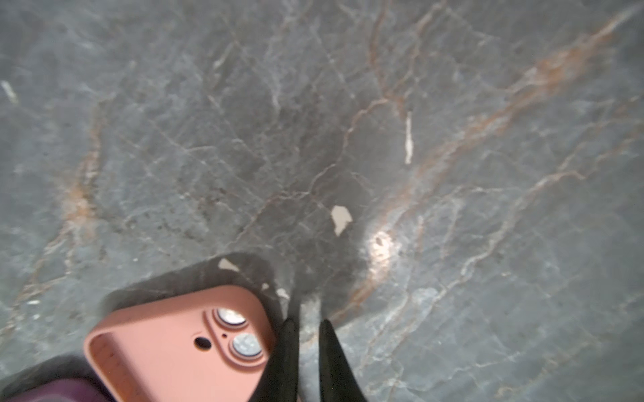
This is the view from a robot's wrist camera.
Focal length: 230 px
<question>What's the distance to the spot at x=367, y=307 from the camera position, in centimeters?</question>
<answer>9.8 centimeters</answer>
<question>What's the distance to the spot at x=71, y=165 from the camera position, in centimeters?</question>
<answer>8.0 centimeters</answer>
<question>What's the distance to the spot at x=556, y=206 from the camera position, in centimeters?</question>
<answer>8.4 centimeters</answer>
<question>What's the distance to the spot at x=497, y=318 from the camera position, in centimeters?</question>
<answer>9.9 centimeters</answer>
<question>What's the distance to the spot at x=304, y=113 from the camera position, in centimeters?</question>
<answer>7.4 centimeters</answer>
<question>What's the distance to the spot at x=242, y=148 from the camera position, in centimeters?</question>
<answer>7.8 centimeters</answer>
